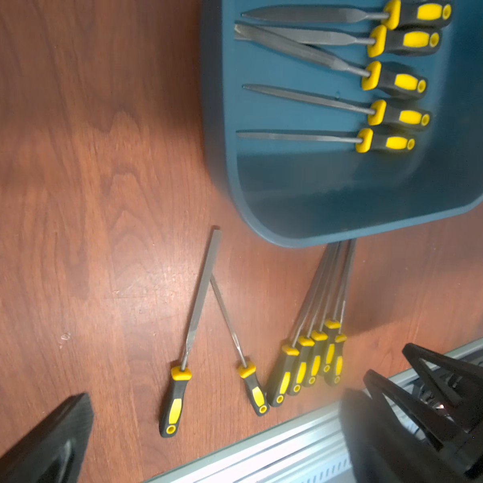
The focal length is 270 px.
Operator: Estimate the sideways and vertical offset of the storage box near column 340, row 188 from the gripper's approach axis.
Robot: You'd move 10.4cm to the right and 2.7cm up.
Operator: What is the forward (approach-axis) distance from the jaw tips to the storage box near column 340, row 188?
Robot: 16.6cm forward.
